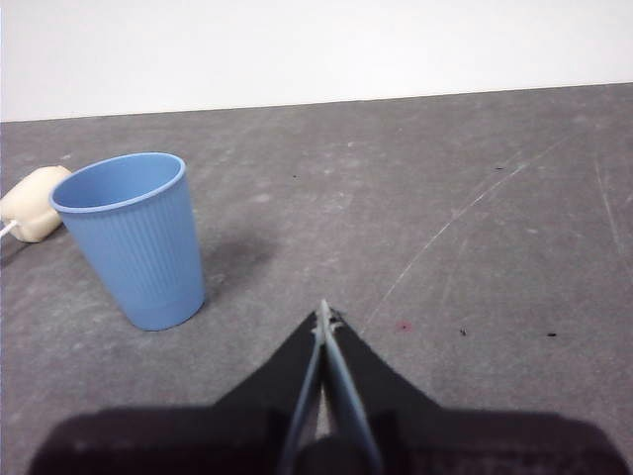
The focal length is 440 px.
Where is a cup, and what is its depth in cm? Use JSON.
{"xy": [124, 207], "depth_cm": 25.3}
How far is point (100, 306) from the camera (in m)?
0.348
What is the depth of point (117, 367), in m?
0.291
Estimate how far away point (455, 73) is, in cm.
66.6
